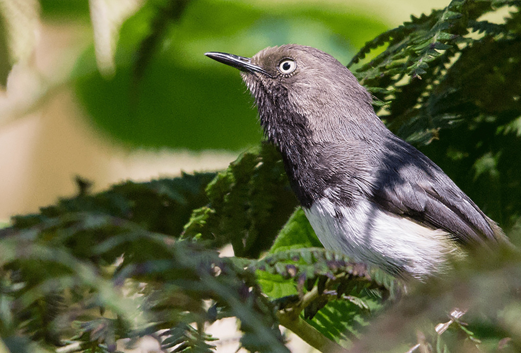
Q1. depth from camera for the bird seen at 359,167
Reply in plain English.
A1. The depth of the bird seen at 359,167 is 6.6 inches.

